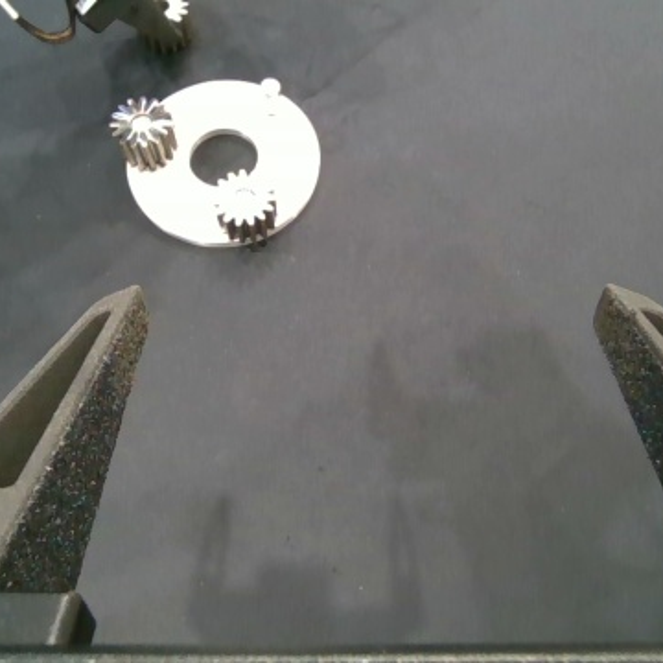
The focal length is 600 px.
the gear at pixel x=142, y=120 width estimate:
37 millimeters
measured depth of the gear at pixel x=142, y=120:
403 millimeters
